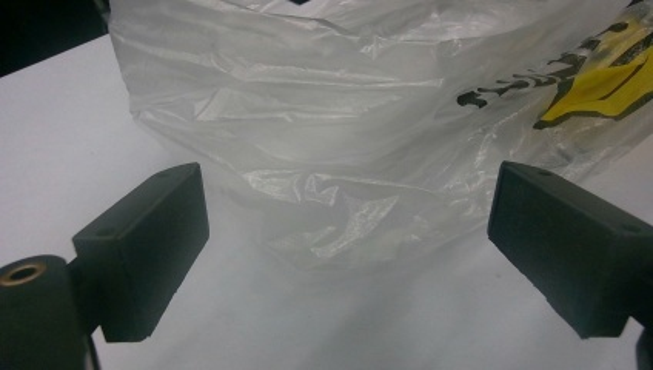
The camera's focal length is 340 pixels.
Can you tell how far the point at (410, 207) is from the camera? Roughly is fine. Reply in plain English. Answer: 0.12 metres from the camera.
camera to the point at (435, 272) distance pls
Roughly is fine. Reply in plain English. Answer: 0.14 metres.
Is the point at (572, 56) more distant from the camera than 0.4 metres? Yes or no? Answer: no
Need depth of the point at (370, 329) from the camera. Roughly is fine. Reply in plain English. Answer: 0.13 metres.
I want to know how far the point at (287, 121) is from the camera. Roughly is fine. Reply in plain English. Answer: 0.15 metres, roughly.
distance from the point at (590, 119) to the point at (410, 207)? Roughly is fine. Reply in plain English. Answer: Approximately 0.10 metres.
Between the point at (353, 224) and the point at (590, 119), what's closest to the camera? Reply in plain English. Answer: The point at (353, 224) is the nearer one.
